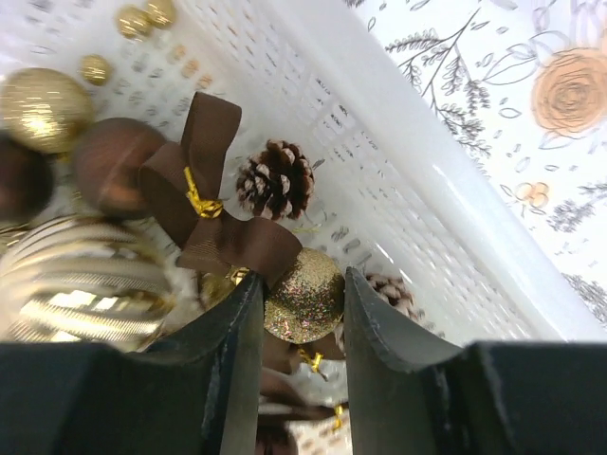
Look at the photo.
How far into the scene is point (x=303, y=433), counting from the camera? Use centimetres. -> 24.0 centimetres
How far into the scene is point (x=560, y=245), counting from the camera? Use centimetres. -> 20.3 centimetres
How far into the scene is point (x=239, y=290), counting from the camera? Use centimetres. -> 11.6 centimetres
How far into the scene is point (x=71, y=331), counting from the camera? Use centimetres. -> 14.8 centimetres
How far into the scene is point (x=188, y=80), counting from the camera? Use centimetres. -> 18.5 centimetres
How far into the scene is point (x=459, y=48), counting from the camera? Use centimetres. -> 17.9 centimetres
